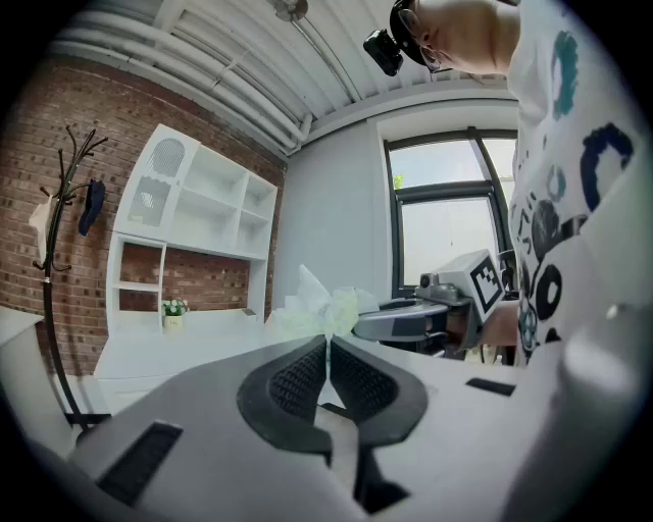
1. how far away is the surface at <242, 321> from the camera in this shot
Give it in inches. No need to be exact. Answer in JSON.
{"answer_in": 44}
2. Compare the surface at <464, 313> with the surface at <200, 212>: which one is closer to the camera? Answer in JSON.
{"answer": "surface at <464, 313>"}
3. does the surface at <434, 239> sit closer to the lens than the surface at <236, 359> does
Answer in JSON.
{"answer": false}
4. distance the surface at <200, 212> and the surface at <434, 239>
Give it in inches. No need to be exact. Answer in JSON.
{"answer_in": 72}
5. Please verify whether the lens is less than 90 in from the surface at <333, 283>. Answer in JSON.
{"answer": true}
